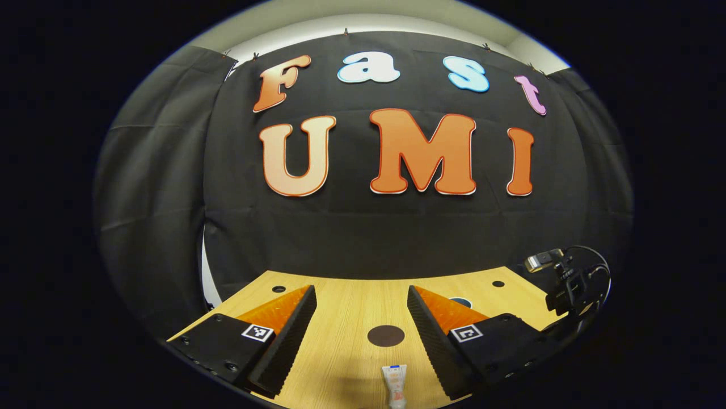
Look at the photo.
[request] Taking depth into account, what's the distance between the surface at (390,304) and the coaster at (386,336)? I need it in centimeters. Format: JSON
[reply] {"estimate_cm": 15.8}
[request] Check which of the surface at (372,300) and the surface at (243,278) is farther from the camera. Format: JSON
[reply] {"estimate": "surface at (243,278)"}
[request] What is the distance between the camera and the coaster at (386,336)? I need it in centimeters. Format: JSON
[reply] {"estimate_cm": 36.4}
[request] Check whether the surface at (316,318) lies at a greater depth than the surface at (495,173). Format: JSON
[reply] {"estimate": false}
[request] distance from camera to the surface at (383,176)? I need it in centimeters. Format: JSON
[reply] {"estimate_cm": 56.2}
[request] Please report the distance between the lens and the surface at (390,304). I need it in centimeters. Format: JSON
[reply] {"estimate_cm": 51.8}
